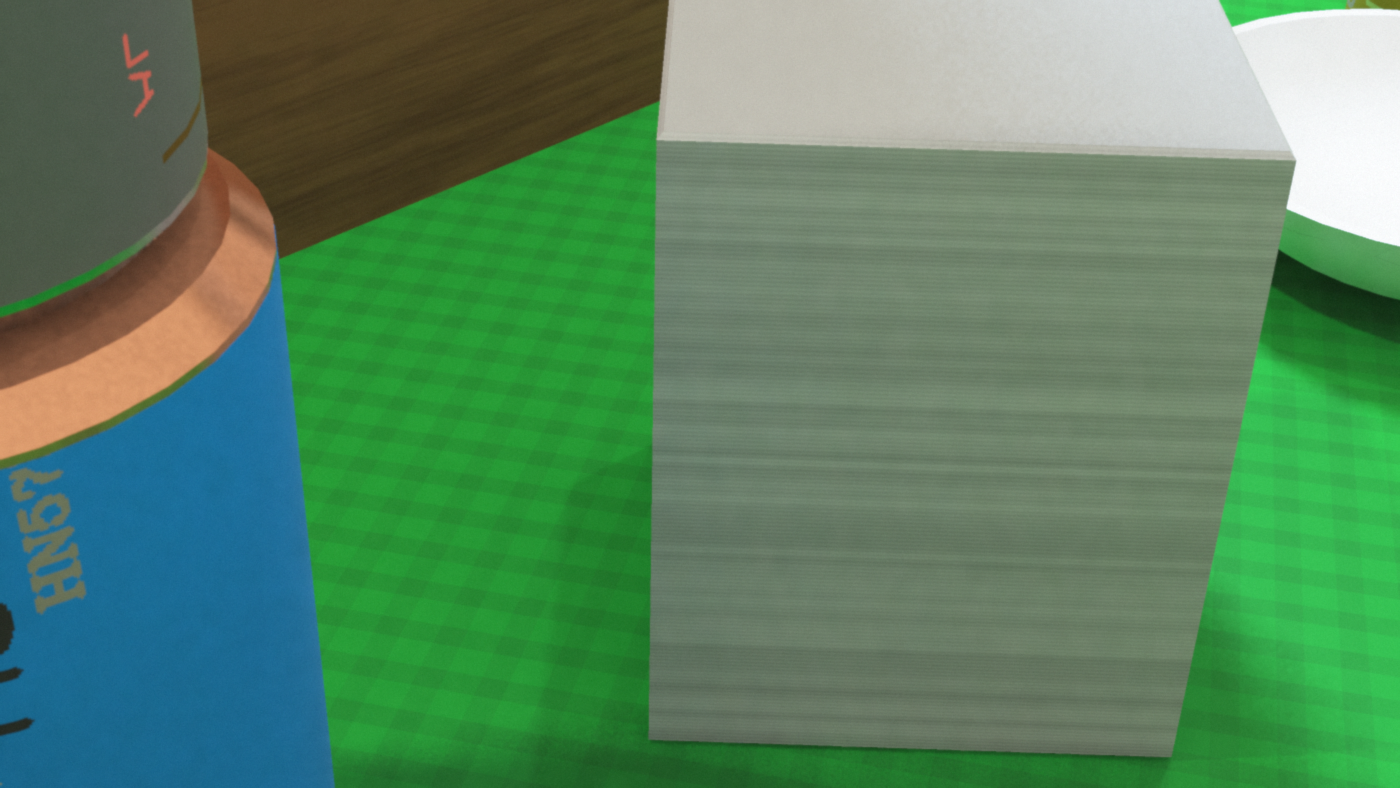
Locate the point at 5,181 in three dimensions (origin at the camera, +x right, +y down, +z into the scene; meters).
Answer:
(-0.057, -0.017, 0.165)

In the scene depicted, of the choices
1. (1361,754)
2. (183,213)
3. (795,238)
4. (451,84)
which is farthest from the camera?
(451,84)

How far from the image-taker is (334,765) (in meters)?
0.287

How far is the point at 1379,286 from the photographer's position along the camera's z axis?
0.383 metres

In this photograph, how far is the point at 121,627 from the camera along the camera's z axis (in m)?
0.184

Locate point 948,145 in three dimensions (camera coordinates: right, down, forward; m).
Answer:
(0.029, -0.029, 0.238)

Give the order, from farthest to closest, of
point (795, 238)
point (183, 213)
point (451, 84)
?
point (451, 84)
point (795, 238)
point (183, 213)

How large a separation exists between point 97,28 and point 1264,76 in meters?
0.334

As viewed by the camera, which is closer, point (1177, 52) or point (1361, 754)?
point (1177, 52)

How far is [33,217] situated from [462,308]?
224 mm

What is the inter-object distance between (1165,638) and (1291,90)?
21.1 cm

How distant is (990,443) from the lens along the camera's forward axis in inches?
10.30

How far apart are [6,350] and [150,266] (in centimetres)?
1.7

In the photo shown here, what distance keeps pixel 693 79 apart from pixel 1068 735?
0.111 m

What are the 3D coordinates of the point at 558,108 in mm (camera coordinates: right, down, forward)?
(-31, -64, 448)

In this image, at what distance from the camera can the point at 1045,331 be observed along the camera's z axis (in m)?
0.252

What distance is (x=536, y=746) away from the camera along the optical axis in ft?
0.957

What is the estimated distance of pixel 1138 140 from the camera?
24.0cm

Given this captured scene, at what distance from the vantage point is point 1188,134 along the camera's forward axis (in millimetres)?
241

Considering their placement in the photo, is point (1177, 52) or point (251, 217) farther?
point (1177, 52)

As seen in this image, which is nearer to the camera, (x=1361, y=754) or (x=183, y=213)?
(x=183, y=213)

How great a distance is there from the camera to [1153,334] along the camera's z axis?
0.252 metres

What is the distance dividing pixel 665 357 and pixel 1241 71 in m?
0.082
